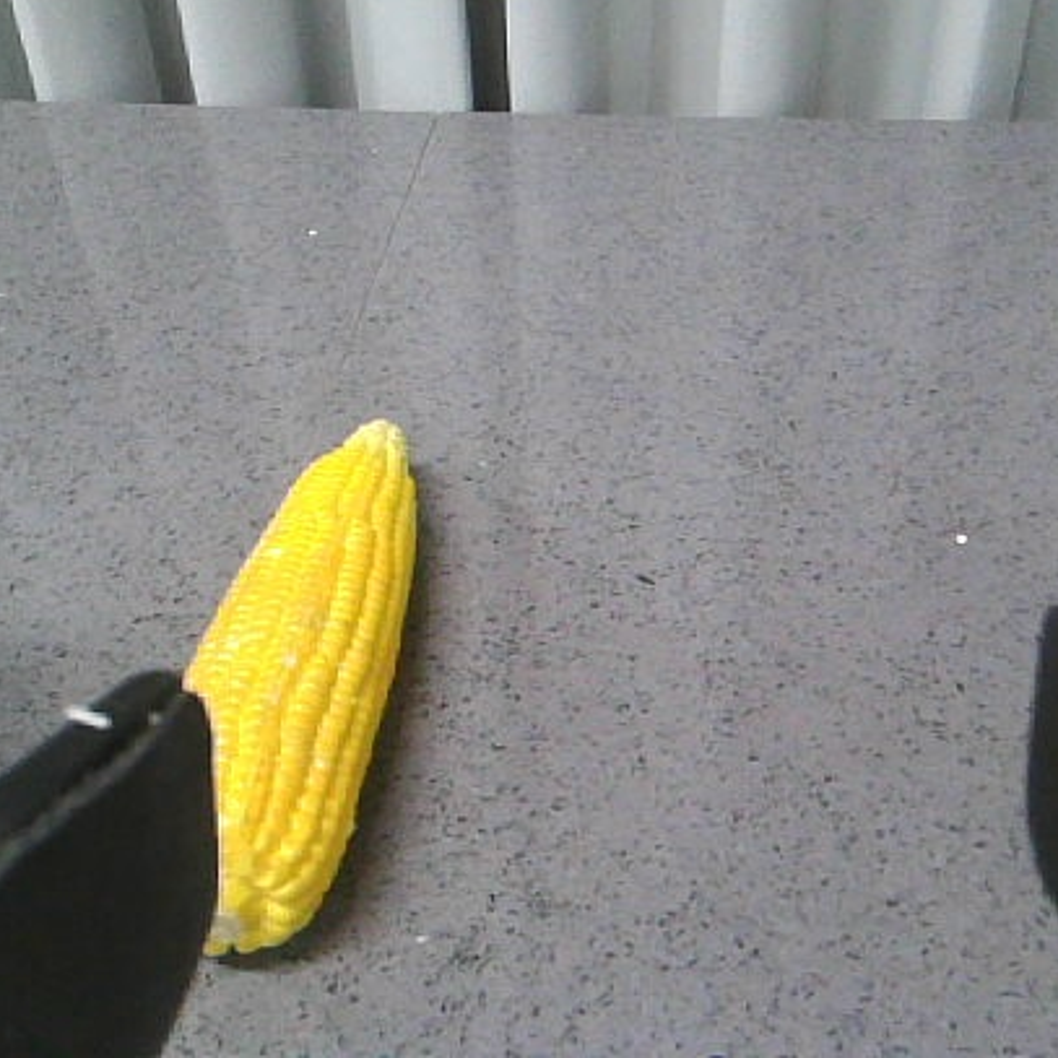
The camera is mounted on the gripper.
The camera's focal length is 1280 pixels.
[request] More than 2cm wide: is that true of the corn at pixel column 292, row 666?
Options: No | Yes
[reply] Yes
